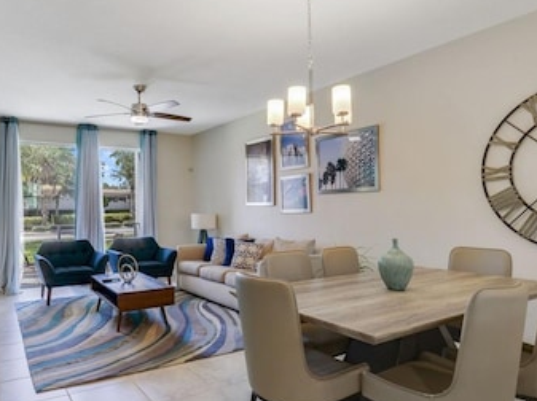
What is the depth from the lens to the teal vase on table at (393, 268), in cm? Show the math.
Opposite edges: (395, 238), (395, 291)
Actual span across the view ≈ 30.6 cm
Apparent span = 291 - 238 = 53 px
Focal length ≈ 400 px
Depth = focal length × actual span / apparent span = 400 × 30.6 / 53 = 230.9 cm
